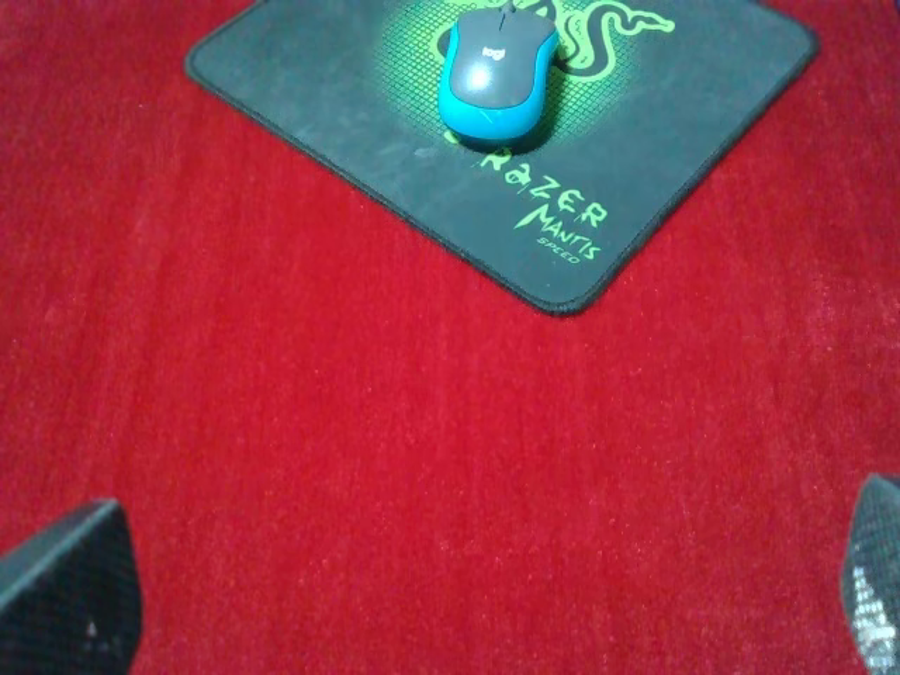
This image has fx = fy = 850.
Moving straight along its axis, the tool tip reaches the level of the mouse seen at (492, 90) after 13.3in.
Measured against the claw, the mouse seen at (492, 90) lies right.
